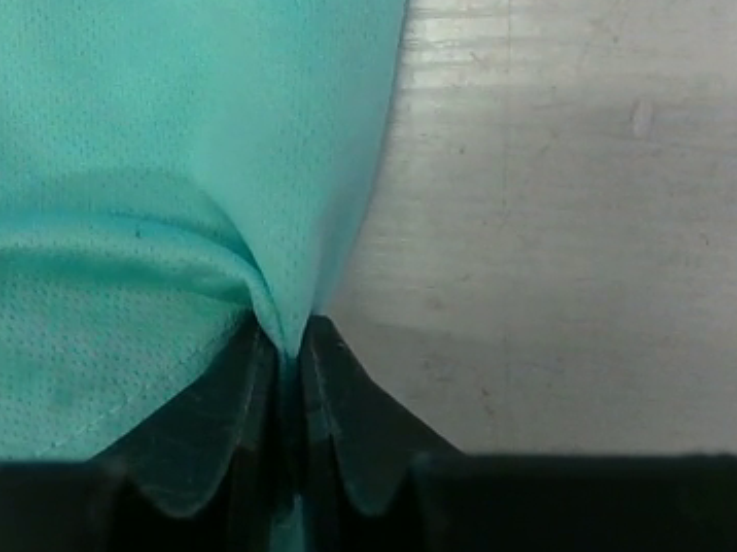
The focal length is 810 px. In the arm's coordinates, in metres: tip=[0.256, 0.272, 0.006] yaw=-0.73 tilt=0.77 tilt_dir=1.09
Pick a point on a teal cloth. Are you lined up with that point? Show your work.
Teal cloth: at (17, 13)
Where the gripper would land if it went straight down: (274, 319)
Gap right in the image: about -0.048 m
Gap up in the image: about 0.055 m
Image right, in the arm's axes = (cos(yaw), sin(yaw)) = (cos(-0.73), sin(-0.73)) = (0.745, -0.667)
Image up, in the arm's axes = (-sin(yaw), cos(yaw)) = (0.667, 0.745)
Move = gap right * image right + gap up * image up = -0.048 * (0.745, -0.667) + 0.055 * (0.667, 0.745) = (0.001, 0.073) m
New position = tip + move = (0.256, 0.272) + (0.001, 0.073) = (0.257, 0.345) m
Length of the move = sqrt(0.001^2 + 0.073^2) = 0.073 m
Lined up (within 0.02 m)? 0.073 >= 0.02, so no
